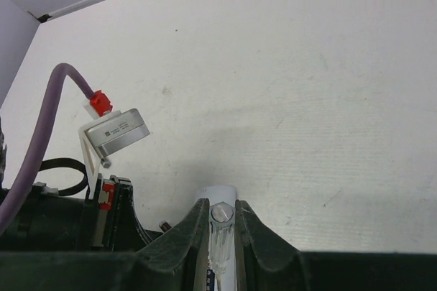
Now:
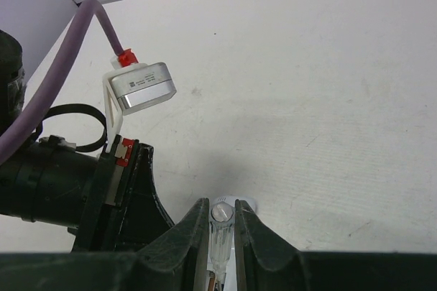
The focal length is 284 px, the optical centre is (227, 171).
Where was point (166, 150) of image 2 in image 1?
[145, 153]
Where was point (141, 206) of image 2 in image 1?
moved
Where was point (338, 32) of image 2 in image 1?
[293, 12]
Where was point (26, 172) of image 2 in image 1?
moved
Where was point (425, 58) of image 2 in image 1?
[376, 26]
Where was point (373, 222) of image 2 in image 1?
[344, 190]
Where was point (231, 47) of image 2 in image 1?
[194, 41]
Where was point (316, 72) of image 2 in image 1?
[277, 55]
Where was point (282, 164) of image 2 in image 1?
[255, 149]
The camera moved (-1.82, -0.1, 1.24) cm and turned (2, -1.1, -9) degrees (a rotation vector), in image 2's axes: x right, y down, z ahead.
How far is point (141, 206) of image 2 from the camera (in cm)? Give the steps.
In image 1: it moved, so can't triangulate
Depth ~ 21.3 cm
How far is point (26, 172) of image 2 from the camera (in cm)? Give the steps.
In image 1: it moved, so can't triangulate
Depth ~ 18.5 cm
